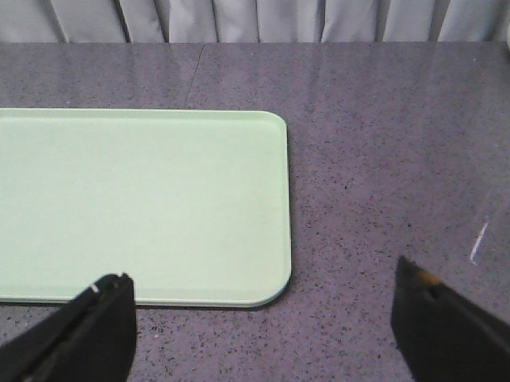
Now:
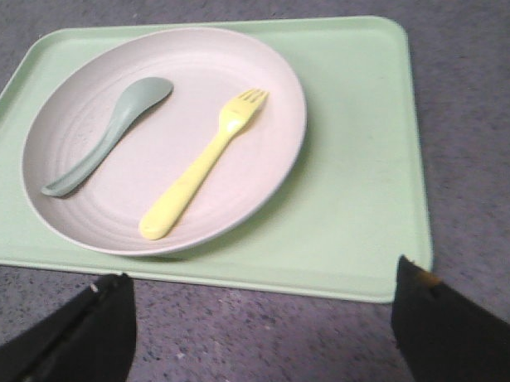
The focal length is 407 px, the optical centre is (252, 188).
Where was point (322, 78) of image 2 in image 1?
[221, 151]
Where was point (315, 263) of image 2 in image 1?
[200, 282]
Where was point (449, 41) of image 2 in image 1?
[318, 132]
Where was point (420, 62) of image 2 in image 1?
[296, 144]
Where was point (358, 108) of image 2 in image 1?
[247, 172]
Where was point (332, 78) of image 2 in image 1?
[228, 151]
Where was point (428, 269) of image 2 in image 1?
[287, 280]
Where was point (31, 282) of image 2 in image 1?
out of view
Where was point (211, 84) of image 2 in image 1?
[128, 152]
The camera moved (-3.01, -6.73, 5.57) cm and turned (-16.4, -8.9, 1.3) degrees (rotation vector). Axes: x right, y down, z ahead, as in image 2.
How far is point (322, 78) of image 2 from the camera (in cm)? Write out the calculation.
In image 1: (221, 151)
Lens distortion: small
Without the rotation = (221, 151) rotated by (16.4, 8.9, -1.3) degrees = (283, 27)
Disparity in y = 27 − 78 = -51 px
Pixels from centre = 27 − 188 = -161 px
Depth = (focal length × move down − pixels from centre × move ahead) ÷ disparity = (407 × (-6.73) − (-161) × 5.57) ÷ (-51) = (-2739.11 − (-896.77)) ÷ (-51) = -1842.34 ÷ (-51) = 36.1 cm
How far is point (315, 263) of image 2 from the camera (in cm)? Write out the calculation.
In image 1: (200, 282)
Lens distortion: small
Without the rotation = (200, 282) rotated by (16.4, 8.9, -1.3) degrees = (265, 164)
Disparity in y = 164 − 263 = -99 px
Pixels from centre = 164 − 188 = -24 px
Depth = (focal length × move down − pixels from centre × move ahead) ÷ disparity = (407 × (-6.73) − (-24) × 5.57) ÷ (-99) = (-2739.11 − (-133.68)) ÷ (-99) = -2605.43 ÷ (-99) = 26.3 cm
